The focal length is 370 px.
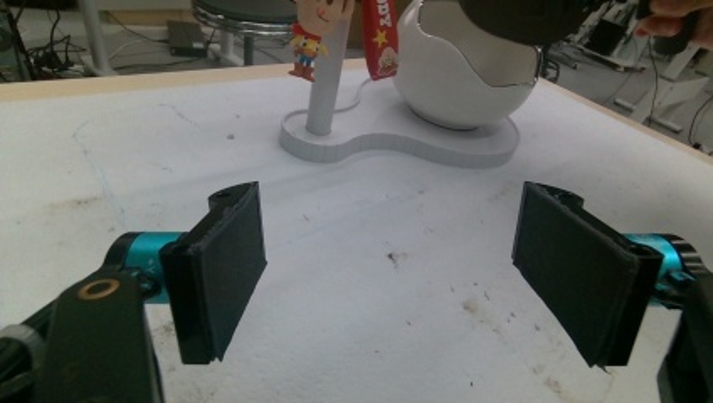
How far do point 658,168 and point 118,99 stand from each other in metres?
0.554

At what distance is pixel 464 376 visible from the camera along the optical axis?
16.9cm

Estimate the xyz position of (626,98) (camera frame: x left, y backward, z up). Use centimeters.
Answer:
(-229.1, -307.6, 88.1)

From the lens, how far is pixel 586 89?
3.039 m

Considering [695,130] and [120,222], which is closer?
[120,222]

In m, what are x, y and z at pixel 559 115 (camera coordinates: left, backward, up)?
(-0.273, -0.490, 0.117)

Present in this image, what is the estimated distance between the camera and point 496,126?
37.3cm

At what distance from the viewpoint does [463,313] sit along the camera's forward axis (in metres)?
0.197

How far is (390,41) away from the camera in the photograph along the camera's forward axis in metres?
0.230

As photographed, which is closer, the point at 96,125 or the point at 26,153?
the point at 26,153

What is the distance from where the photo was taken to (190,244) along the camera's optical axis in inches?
2.74

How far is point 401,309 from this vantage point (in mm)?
191

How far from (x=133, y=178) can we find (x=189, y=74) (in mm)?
166

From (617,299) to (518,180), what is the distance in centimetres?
27.4

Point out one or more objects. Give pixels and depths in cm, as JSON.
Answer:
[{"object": "small figure charm", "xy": [308, 42], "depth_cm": 21.3}]

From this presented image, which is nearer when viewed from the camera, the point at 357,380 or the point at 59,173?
the point at 357,380

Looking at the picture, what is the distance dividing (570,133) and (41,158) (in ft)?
1.667

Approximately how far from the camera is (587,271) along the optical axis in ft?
0.254
